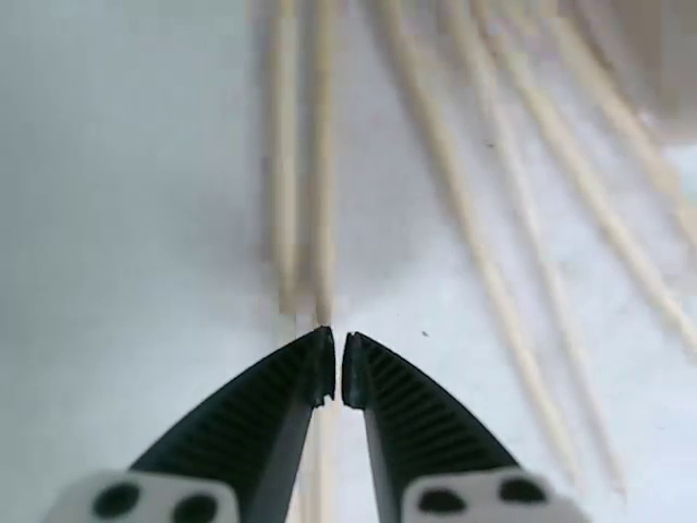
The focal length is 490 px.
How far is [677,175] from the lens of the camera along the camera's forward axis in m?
0.163

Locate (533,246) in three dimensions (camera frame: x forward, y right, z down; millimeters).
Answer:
(165, 63, -2)

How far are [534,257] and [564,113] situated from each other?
46 mm

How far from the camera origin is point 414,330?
167mm

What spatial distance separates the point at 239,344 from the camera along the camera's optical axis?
0.160 metres

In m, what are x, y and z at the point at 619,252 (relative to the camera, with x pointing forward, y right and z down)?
(0.169, 0.094, -0.001)

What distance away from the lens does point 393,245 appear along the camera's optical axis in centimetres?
15.8

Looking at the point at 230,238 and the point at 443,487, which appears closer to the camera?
the point at 443,487

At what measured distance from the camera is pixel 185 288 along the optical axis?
153mm

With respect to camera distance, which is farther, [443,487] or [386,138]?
[386,138]

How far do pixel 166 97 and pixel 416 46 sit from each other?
0.072m

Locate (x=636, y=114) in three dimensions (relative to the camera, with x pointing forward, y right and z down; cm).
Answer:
(15.5, 9.2, -4.4)

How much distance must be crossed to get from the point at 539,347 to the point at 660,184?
0.067 meters

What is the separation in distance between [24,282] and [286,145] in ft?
0.285

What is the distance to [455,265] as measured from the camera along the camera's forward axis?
0.535ft

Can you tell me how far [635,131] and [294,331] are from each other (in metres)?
0.126

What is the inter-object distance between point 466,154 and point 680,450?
154 millimetres

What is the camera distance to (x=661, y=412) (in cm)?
19.2

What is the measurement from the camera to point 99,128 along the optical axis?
0.138 meters

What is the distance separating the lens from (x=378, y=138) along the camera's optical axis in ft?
0.486
